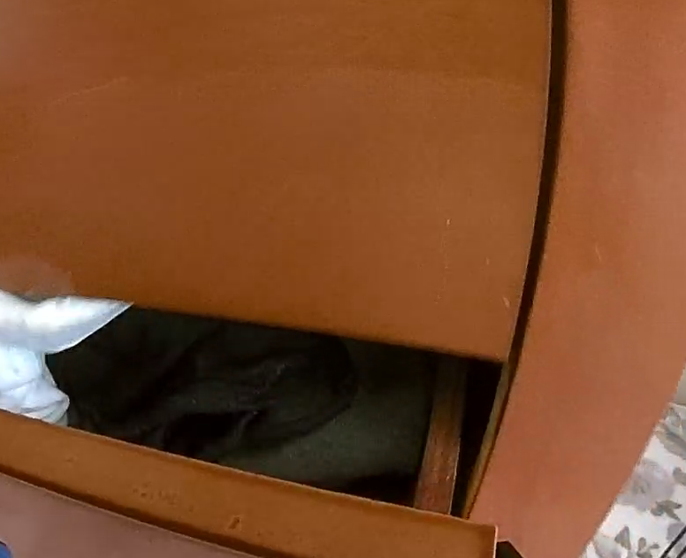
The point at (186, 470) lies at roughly eleven centimetres from the camera.
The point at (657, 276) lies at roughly eleven centimetres from the camera.
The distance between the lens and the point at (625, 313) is twelve centimetres.
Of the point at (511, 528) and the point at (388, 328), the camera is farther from the point at (511, 528).
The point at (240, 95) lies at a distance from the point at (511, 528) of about fifteen centimetres.
